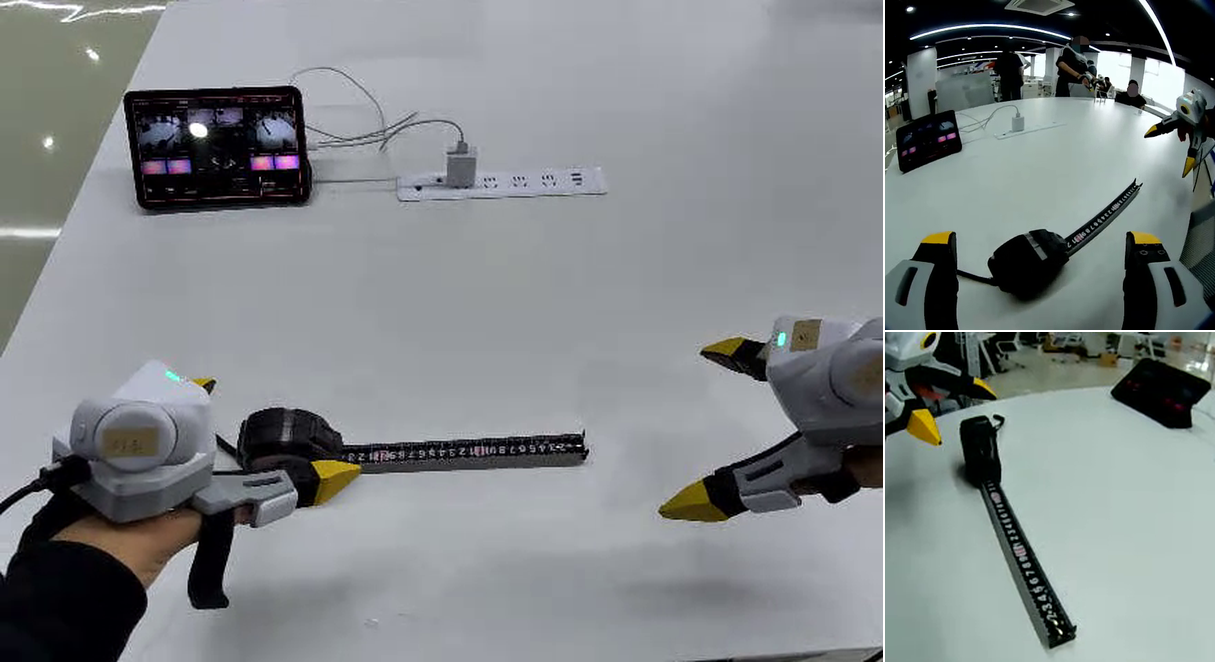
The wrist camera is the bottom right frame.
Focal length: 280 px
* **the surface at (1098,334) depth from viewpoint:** 3.9 m.
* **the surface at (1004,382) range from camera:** 3.2 m.
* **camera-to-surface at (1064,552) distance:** 0.3 m.
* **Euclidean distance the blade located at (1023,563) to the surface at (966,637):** 0.1 m.
